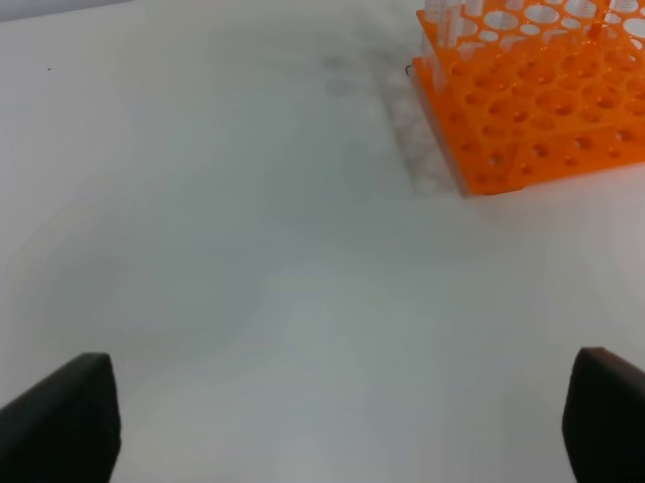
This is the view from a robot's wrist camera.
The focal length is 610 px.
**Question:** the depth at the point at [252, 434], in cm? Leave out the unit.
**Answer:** 33.7

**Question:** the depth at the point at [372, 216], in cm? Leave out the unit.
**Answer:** 43.6

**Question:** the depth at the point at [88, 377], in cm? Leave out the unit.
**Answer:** 10.9

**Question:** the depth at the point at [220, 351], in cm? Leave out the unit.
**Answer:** 36.9

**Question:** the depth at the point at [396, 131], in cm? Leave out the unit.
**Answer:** 49.3

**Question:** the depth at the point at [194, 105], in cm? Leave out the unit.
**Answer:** 51.7

